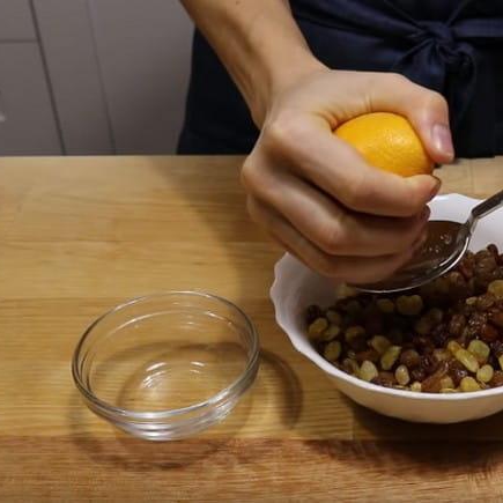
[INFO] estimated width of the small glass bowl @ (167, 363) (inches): 4
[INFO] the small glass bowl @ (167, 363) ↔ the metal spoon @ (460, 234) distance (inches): 6
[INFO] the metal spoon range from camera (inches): 26
